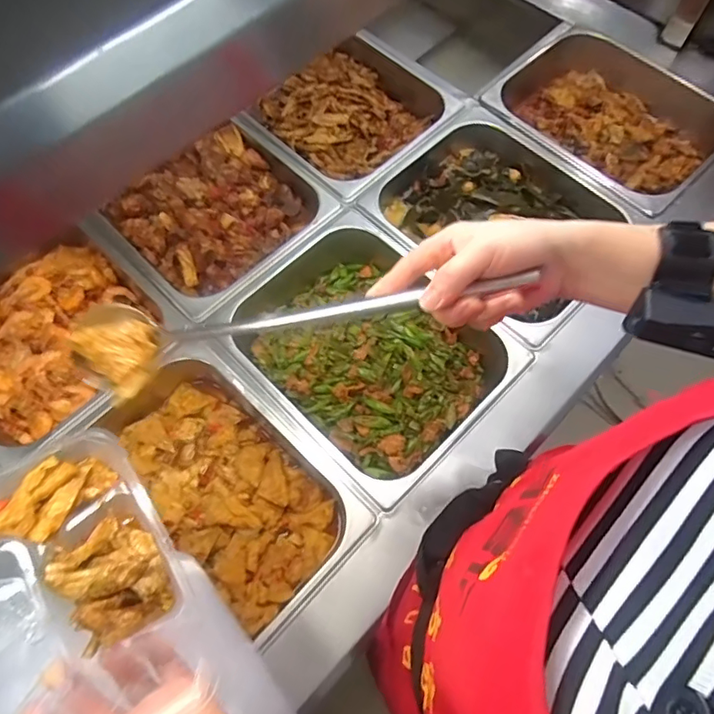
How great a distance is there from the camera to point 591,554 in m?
0.226

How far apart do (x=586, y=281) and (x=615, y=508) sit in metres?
0.191

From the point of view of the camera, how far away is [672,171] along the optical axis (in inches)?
31.95

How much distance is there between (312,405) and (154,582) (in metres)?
0.316

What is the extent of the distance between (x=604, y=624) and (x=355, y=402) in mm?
445

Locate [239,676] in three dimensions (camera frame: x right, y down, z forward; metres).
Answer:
(-0.099, 0.270, 0.440)

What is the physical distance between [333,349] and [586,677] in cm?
50.9

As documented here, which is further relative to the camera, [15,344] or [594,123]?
[594,123]

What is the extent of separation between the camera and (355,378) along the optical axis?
0.643 meters

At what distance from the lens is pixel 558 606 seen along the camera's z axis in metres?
0.218

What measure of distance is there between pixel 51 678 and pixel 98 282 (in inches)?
20.47

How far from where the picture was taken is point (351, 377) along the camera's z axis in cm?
64.4

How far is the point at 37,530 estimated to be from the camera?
344mm

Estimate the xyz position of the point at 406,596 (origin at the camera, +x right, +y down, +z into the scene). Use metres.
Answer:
(0.046, 0.220, 0.480)

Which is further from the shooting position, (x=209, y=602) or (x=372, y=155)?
(x=372, y=155)

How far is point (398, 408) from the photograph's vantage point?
63.2 cm

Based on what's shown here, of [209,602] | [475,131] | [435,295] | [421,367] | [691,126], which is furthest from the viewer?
[691,126]

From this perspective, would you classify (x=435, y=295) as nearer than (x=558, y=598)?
No

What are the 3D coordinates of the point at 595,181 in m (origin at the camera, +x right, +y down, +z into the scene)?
(0.334, -0.245, 0.730)

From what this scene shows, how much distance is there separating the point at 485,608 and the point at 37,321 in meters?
0.667

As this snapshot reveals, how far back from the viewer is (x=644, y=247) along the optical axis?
36.3 cm

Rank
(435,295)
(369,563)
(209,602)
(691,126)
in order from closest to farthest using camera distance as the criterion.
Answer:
(435,295)
(209,602)
(369,563)
(691,126)

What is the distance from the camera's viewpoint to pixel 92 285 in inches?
28.41
